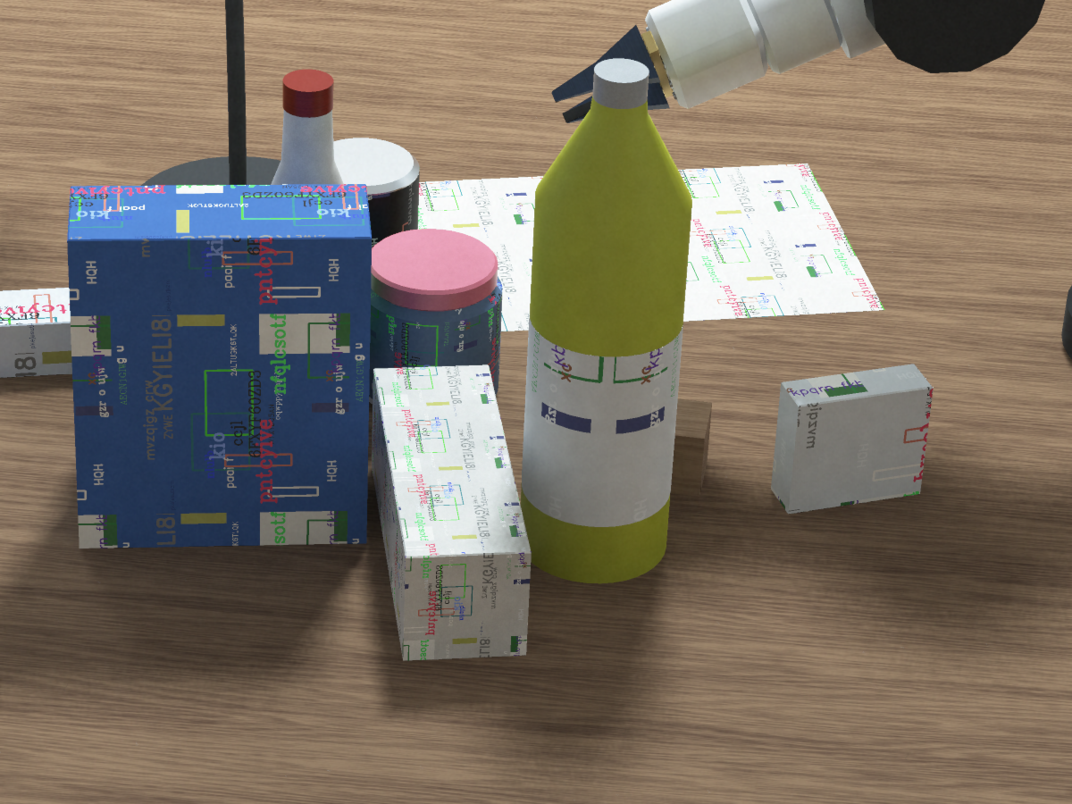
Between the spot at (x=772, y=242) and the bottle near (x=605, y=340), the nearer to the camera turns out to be the bottle near (x=605, y=340).
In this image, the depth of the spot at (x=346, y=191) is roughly 1.86 metres.
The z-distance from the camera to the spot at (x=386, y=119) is 2.39 metres.
